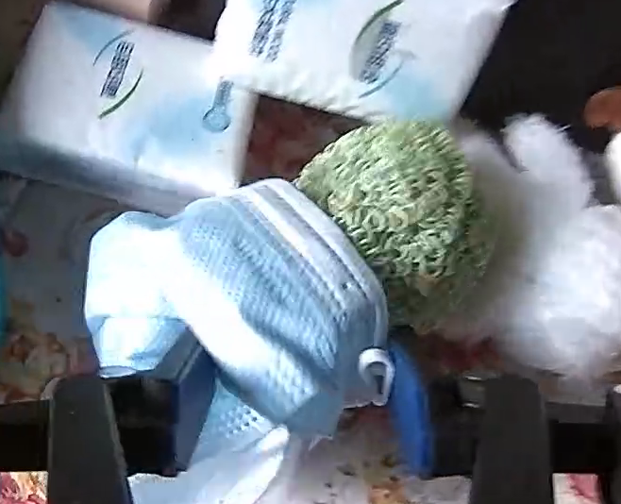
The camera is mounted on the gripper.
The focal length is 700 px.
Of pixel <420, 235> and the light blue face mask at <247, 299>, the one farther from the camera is pixel <420, 235>.
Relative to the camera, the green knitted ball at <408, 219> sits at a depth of 15.9 centimeters.
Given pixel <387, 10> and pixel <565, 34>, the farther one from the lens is pixel <565, 34>.
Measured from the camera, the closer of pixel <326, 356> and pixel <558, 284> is pixel <326, 356>.
